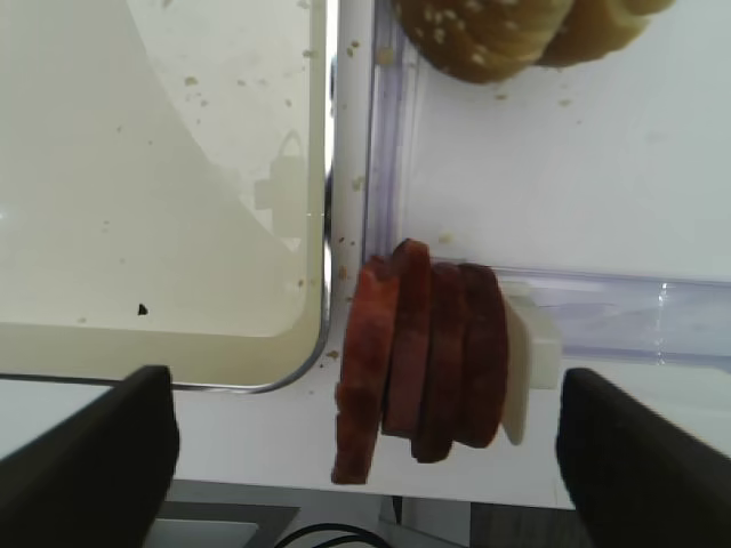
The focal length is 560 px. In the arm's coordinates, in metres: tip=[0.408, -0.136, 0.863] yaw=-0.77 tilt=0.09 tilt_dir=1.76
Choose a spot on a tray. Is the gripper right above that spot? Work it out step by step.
Tray: pixel (173, 171)
Spot straight below the gripper: (372, 366)
Gap right in the picture ~ -0.077 m
Gap up in the picture ~ 0.033 m
Picture right, in the arm's axes = (cos(yaw), sin(yaw)) = (cos(-0.77), sin(-0.77)) = (0.718, -0.696)
Picture up, in the arm's axes = (-sin(yaw), cos(yaw)) = (0.696, 0.718)
Move = gap right * picture right + gap up * picture up = -0.077 * (0.718, -0.696) + 0.033 * (0.696, 0.718) = (-0.032, 0.077) m
Goal = tip + move = (0.408, -0.136) + (-0.032, 0.077) = (0.376, -0.059) m
Length of the move = sqrt((-0.032)**2 + 0.077**2) = 0.083 m
Lined up (within 0.02 m)? 0.083 >= 0.02, so no
